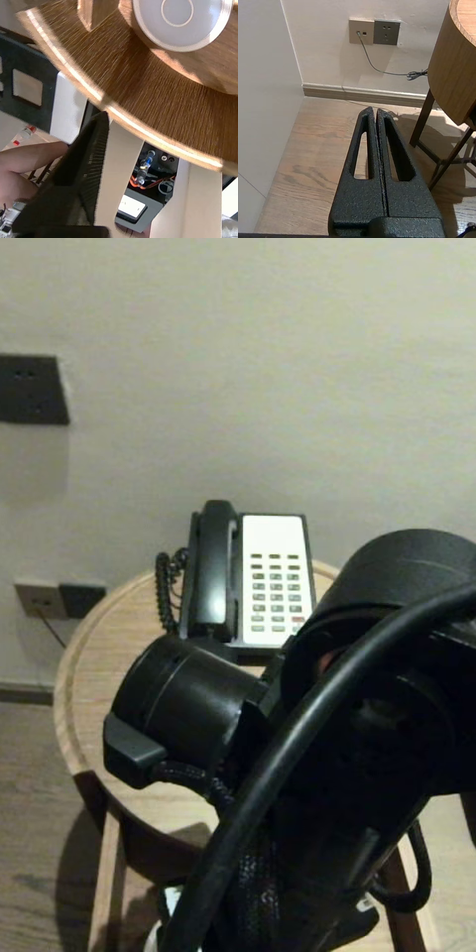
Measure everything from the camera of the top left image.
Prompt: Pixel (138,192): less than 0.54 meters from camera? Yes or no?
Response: yes

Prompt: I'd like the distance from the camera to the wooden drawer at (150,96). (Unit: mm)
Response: 219 millimeters

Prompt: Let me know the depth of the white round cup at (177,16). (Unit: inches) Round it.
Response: 6 inches

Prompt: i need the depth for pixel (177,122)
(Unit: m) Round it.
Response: 0.21 meters

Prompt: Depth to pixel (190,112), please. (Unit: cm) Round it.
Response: 22 centimeters

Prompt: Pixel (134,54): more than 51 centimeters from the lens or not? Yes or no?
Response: no

